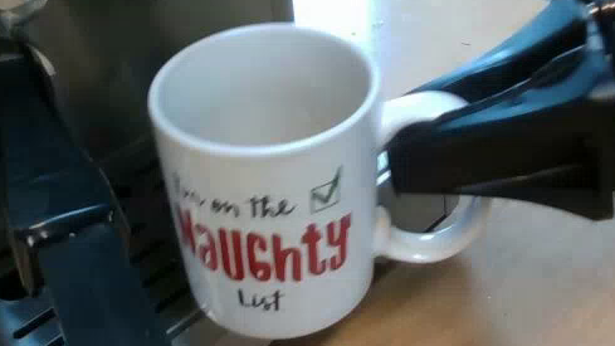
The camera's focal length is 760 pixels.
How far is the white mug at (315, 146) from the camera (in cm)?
29.8
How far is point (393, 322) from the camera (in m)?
0.403
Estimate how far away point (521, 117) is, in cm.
24.3
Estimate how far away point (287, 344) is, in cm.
39.4
